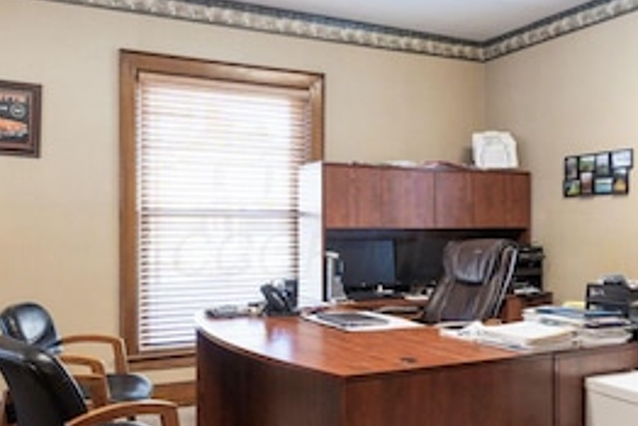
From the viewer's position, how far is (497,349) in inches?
98.2

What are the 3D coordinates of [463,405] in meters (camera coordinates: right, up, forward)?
(0.51, -0.68, 2.30)

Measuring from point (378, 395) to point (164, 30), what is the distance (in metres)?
3.29

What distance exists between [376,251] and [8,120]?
2683 mm

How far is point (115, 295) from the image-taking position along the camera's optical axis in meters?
4.37

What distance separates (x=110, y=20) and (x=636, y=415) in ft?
12.5

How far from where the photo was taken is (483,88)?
5849 millimetres

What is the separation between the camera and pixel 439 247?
534 cm

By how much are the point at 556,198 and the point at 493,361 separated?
309 centimetres

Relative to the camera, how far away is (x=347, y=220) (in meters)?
4.71

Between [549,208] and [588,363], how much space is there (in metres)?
2.80

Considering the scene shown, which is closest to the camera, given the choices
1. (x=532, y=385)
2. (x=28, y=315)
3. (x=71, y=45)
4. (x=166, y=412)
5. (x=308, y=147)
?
(x=166, y=412)

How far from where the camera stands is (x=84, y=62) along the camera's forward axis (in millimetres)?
4345

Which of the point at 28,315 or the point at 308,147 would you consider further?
the point at 308,147

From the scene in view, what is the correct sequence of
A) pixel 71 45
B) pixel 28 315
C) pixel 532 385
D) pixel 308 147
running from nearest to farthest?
1. pixel 532 385
2. pixel 28 315
3. pixel 71 45
4. pixel 308 147

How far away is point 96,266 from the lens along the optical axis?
4.33 meters

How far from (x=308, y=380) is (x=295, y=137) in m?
2.43

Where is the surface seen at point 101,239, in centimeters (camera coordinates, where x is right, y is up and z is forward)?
(-141, -19, 435)

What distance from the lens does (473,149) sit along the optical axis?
5437mm

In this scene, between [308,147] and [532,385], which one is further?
[308,147]

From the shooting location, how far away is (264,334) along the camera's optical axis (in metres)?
2.91

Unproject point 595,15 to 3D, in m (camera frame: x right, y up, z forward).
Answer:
(1.96, 1.38, 4.79)

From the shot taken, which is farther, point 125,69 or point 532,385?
point 125,69
